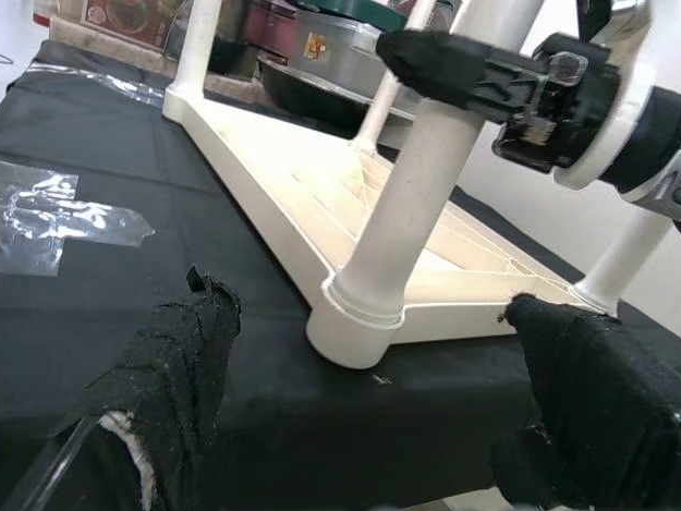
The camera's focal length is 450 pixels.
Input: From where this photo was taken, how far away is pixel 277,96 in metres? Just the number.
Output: 1.060
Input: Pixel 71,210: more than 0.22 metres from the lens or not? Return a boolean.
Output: True
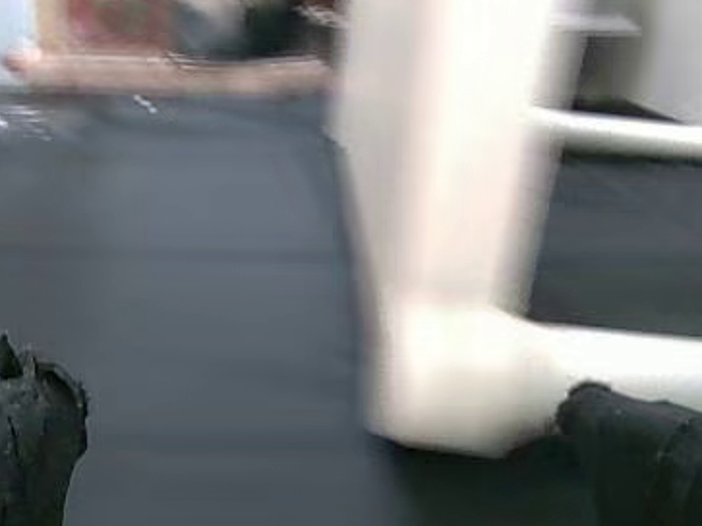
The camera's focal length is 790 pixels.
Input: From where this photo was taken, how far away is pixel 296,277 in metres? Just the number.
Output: 0.429
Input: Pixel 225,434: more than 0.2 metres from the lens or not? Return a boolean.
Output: True
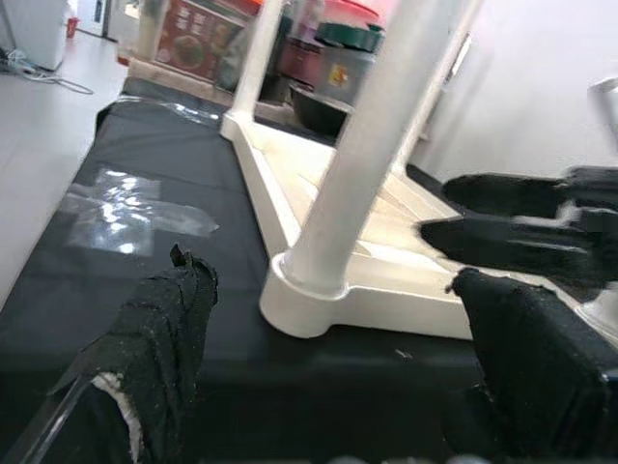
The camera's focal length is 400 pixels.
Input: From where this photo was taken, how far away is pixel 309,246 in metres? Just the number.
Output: 0.250
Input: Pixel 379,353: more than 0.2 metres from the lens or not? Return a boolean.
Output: True
